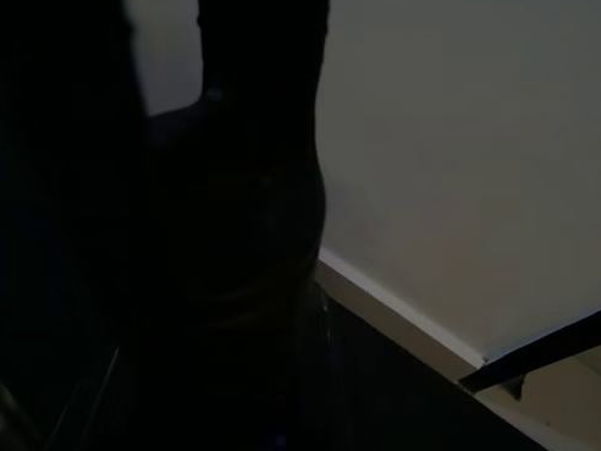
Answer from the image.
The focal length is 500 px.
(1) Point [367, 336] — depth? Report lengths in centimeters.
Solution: 9.5 centimeters.
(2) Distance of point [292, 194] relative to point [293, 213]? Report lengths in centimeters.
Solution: 0.3 centimeters.
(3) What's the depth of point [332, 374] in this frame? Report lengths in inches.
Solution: 2.9 inches.
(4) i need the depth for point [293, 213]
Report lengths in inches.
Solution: 2.9 inches.
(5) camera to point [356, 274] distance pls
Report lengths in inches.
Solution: 28.8 inches.
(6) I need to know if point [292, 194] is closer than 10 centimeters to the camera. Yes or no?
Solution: Yes.
